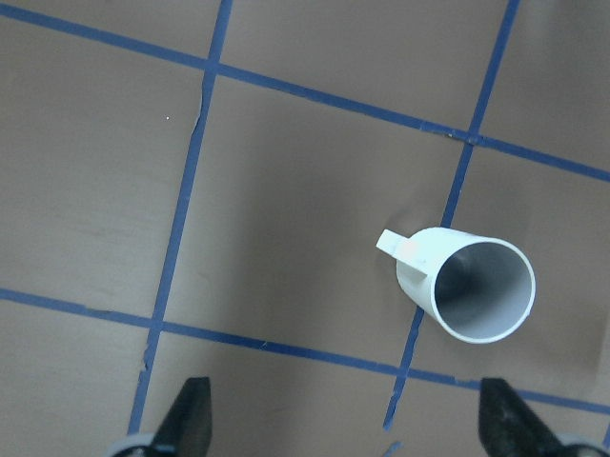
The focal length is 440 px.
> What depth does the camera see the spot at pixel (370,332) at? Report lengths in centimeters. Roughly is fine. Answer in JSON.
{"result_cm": 43}
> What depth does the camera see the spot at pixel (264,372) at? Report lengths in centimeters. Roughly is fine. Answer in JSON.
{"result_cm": 42}
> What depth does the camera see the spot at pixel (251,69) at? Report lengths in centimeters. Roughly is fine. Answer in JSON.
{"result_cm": 39}
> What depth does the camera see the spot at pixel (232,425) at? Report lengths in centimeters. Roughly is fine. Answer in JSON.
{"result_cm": 43}
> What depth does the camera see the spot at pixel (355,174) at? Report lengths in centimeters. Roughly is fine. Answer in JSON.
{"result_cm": 41}
